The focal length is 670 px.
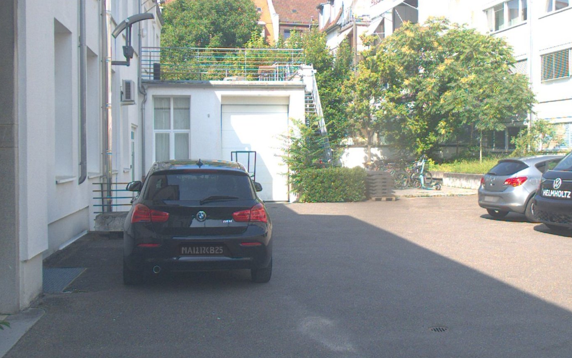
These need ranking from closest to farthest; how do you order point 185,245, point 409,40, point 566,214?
1. point 185,245
2. point 566,214
3. point 409,40

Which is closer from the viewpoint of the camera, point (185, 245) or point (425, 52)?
point (185, 245)

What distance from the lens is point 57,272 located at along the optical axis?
8.70 m

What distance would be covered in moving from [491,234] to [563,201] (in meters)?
1.45

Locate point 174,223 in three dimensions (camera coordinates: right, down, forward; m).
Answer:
(-1.22, 0.46, 7.40)

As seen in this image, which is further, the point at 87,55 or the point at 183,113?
the point at 183,113

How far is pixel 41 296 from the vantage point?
22.9ft

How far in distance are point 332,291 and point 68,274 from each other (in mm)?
3469

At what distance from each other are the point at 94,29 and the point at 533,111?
2354 cm

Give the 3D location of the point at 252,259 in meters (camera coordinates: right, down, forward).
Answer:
(-0.37, 0.85, 7.53)

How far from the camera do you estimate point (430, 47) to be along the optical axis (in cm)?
3129

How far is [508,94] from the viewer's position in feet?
91.5

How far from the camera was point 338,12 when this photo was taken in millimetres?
54294

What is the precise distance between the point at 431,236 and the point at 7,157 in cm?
807

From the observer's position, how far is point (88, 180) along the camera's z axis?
13010 millimetres

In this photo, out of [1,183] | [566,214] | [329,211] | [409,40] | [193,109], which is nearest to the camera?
[1,183]

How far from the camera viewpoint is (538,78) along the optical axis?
31.1 meters

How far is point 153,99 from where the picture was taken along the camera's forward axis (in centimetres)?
2318

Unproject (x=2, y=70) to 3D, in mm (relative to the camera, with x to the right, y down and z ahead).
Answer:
(-2635, -964, 6254)

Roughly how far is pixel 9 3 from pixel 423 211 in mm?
14074

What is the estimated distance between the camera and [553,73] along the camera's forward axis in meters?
30.1

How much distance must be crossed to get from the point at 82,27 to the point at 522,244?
863 cm

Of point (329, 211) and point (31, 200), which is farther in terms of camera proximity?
point (329, 211)
